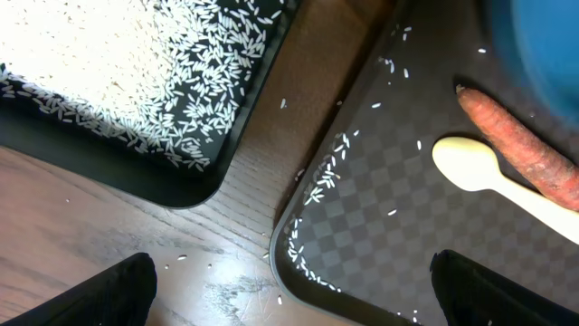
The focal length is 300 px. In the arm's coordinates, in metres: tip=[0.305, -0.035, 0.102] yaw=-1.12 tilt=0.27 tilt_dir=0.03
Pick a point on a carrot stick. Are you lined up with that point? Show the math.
Carrot stick: pixel (552, 172)
Spot straight below the gripper: (272, 180)
Gap right in the image ~ 0.183 m
Gap up in the image ~ 0.010 m
Image right, in the arm's axes = (cos(yaw), sin(yaw)) = (cos(-1.12), sin(-1.12)) = (0.436, -0.900)
Image up, in the arm's axes = (-sin(yaw), cos(yaw)) = (0.900, 0.436)
Move = gap right * image right + gap up * image up = 0.183 * (0.436, -0.900) + 0.010 * (0.900, 0.436) = (0.089, -0.160) m
New position = tip + move = (0.305, -0.035) + (0.089, -0.160) = (0.394, -0.195) m
Distance to move = sqrt(0.089**2 + (-0.160)**2) = 0.183 m
Lined up (within 0.02 m)? 0.183 >= 0.02, so no
